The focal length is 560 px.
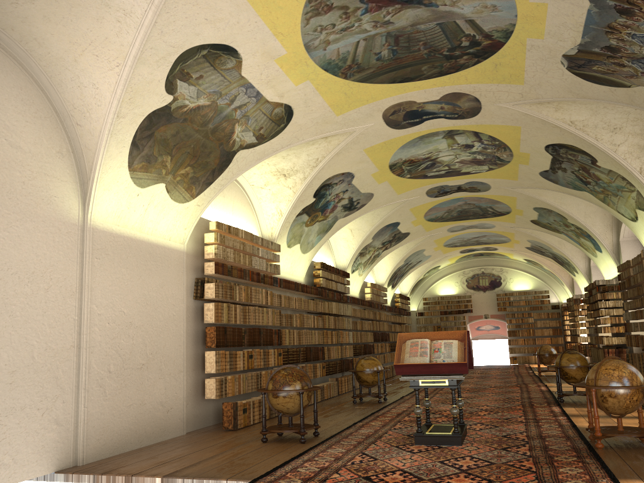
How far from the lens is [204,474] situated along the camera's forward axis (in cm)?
818

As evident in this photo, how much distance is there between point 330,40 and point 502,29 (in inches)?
122

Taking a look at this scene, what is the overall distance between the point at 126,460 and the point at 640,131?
1312 centimetres

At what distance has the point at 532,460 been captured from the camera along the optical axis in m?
8.21

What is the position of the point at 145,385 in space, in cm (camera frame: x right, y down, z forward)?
(-346, 262, 1095)

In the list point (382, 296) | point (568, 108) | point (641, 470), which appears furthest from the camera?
point (382, 296)

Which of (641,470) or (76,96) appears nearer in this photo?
(641,470)

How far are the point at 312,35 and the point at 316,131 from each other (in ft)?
12.2

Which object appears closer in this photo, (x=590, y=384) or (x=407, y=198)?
(x=590, y=384)

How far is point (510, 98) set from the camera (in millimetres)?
12898

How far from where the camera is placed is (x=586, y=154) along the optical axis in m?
14.7

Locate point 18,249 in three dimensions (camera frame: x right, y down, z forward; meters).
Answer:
(-4.60, -0.05, 8.45)

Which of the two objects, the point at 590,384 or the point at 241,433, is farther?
the point at 241,433

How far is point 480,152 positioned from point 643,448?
1031 centimetres

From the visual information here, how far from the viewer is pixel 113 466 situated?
9.01 metres

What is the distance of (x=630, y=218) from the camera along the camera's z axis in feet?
54.4

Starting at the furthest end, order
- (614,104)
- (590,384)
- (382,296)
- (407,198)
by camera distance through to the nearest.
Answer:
(382,296), (407,198), (614,104), (590,384)

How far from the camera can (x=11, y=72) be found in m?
8.61

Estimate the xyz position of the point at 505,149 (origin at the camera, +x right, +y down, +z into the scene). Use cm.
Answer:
(542, -305, 1647)

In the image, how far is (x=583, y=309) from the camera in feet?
101

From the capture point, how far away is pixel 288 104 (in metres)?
12.1

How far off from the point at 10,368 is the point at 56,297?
4.51 ft

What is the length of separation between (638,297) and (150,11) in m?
14.6
